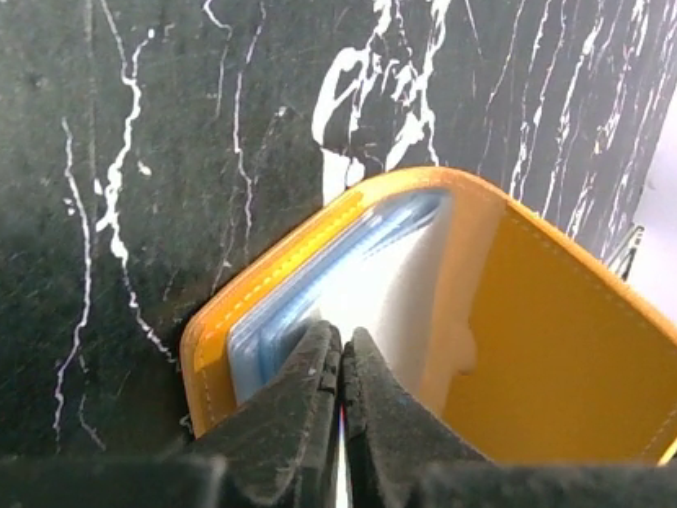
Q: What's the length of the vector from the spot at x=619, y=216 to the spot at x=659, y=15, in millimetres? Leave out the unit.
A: 181
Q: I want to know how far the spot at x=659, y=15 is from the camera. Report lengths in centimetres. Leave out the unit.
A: 41.9
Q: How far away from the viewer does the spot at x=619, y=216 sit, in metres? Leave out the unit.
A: 0.557
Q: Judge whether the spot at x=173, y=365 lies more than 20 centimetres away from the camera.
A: no
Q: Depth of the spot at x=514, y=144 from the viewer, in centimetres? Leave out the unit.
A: 25.6
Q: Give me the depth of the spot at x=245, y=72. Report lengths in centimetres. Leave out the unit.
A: 11.6
